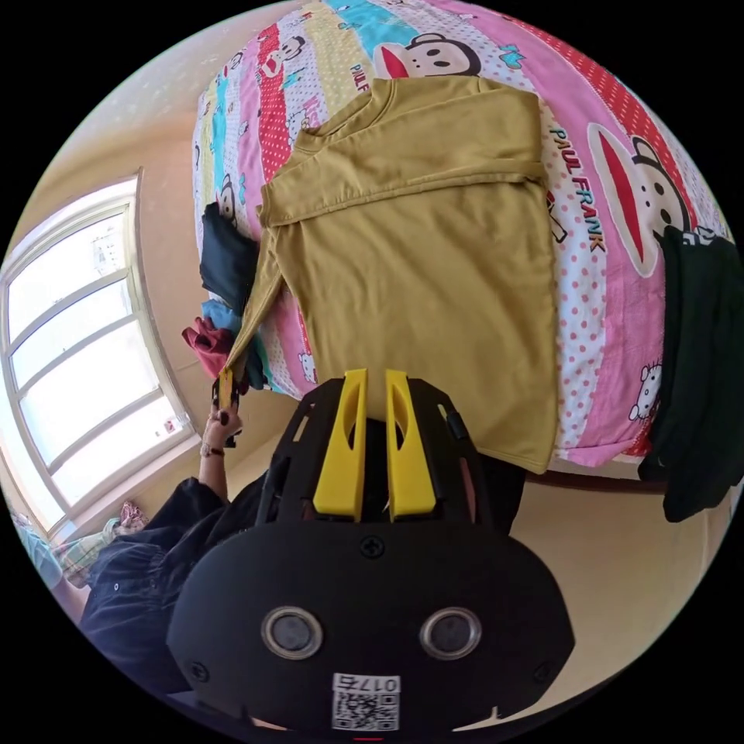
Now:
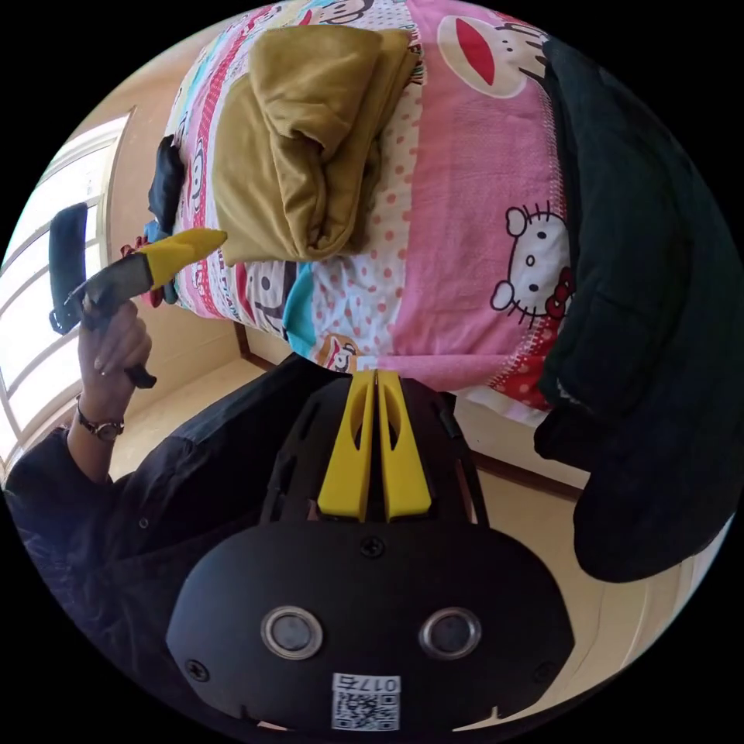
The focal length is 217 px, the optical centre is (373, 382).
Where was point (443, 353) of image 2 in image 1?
[603, 445]
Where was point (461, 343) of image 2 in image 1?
[613, 438]
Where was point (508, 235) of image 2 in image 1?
[640, 381]
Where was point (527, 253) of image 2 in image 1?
[646, 388]
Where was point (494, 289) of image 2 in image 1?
[631, 410]
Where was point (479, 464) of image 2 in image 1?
[559, 482]
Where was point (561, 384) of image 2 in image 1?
[660, 460]
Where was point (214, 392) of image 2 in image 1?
hidden
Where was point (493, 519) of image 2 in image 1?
[579, 527]
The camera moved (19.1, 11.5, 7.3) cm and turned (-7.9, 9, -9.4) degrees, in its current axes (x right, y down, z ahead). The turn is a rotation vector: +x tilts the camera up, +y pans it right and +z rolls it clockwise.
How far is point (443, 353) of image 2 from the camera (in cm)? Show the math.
Match in image 1: (603, 445)
Lens distortion: too large to triangulate
Depth by eye: about 15.1 cm
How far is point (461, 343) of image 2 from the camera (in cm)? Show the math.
Match in image 1: (613, 438)
Lens distortion: too large to triangulate
Depth by eye: about 14.1 cm
